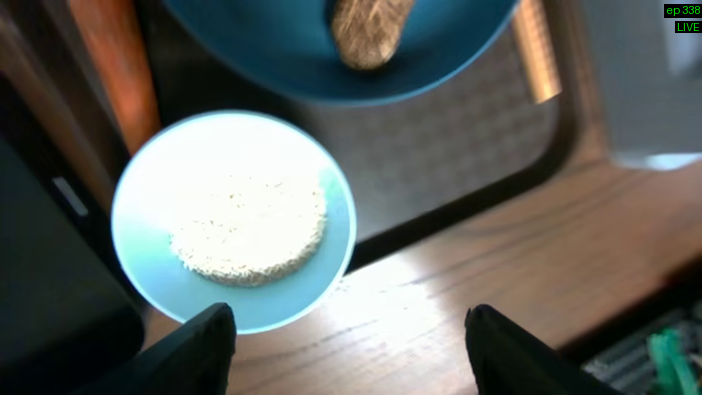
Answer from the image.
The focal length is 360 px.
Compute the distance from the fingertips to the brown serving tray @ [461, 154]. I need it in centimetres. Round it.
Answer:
18 cm
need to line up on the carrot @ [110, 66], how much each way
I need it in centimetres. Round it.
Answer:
left 12 cm, then up 5 cm
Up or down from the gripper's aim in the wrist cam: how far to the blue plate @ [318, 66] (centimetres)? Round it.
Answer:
up 5 cm
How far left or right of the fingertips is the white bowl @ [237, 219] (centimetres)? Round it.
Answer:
left 7 cm
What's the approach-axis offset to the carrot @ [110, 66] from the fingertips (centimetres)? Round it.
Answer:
11 cm
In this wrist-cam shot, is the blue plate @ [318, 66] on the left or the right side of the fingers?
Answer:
left
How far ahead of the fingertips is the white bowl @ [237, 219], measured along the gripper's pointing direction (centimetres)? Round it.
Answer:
12 cm
